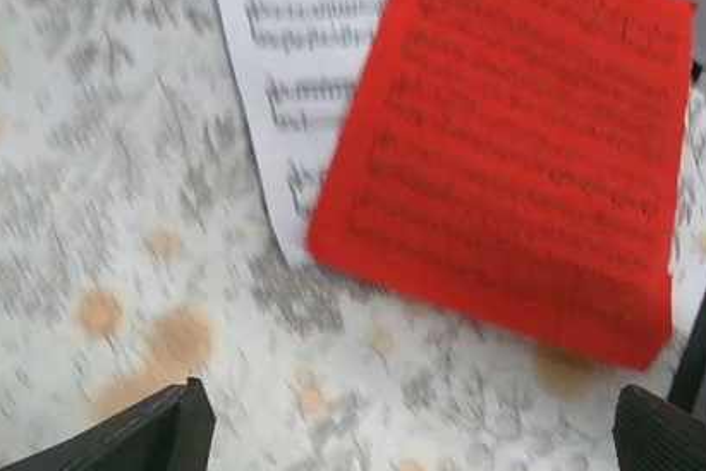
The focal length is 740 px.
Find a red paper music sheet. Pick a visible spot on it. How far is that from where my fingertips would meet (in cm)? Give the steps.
Where the fingertips would meet: pixel (406, 393), depth ≈ 14.9 cm
Red paper music sheet: pixel (497, 205), depth ≈ 42.3 cm
Forward = object depth - fingertip depth = 42.3 - 14.9 = 27.4 cm
Right of the fingertips ≈ 4.8 cm
Down from the fingertips ≈ -7.3 cm
Straight-line distance = √(forward² + right² + down²) = √(27.4² + 4.8² + (-7.3)²) = 28.8 cm
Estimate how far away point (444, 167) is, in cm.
42.1
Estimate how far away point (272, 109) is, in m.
0.40
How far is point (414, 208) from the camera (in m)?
0.41
